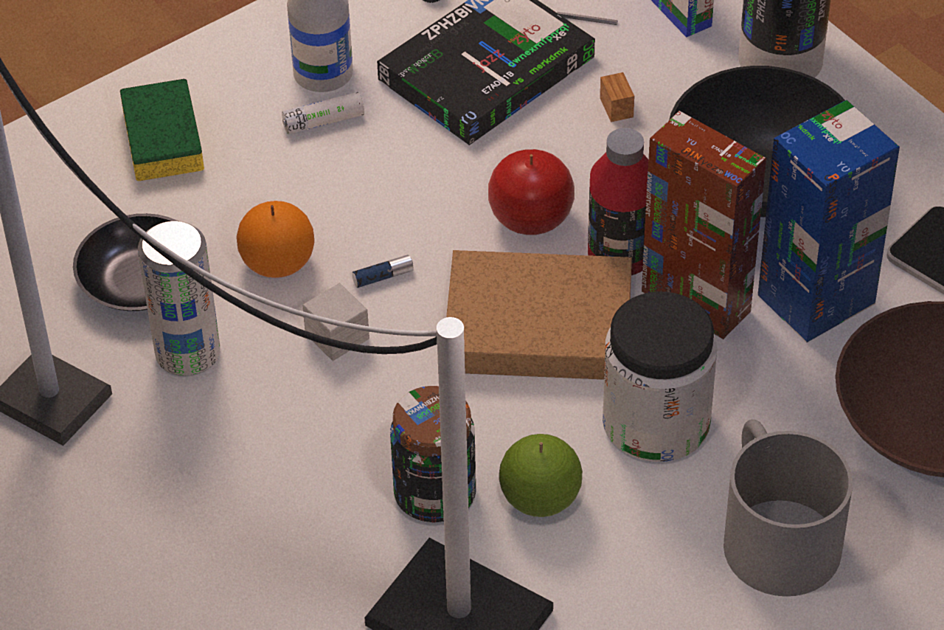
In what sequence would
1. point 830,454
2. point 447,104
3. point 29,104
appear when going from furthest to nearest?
point 447,104 → point 830,454 → point 29,104

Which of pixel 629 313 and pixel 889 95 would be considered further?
pixel 889 95

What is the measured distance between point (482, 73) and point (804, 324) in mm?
390

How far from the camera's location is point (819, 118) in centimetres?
202.4

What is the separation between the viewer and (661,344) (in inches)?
77.40

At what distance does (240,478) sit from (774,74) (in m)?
0.595

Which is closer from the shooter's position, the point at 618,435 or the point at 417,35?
the point at 618,435

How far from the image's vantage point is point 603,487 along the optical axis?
2.023m

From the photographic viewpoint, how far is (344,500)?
201.9 centimetres

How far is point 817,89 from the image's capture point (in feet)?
7.340

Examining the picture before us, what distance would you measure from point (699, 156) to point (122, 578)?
1.794ft

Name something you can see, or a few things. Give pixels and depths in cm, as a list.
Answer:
- battery (383, 271): 215.8 cm

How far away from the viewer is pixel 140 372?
2.107 metres

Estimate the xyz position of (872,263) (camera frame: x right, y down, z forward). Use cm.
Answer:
(32.2, -4.1, 209.6)

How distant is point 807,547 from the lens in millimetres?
1909

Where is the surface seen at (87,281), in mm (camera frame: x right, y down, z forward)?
(-319, -28, 2155)

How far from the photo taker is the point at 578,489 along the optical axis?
78.18 inches

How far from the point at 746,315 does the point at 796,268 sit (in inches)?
3.08
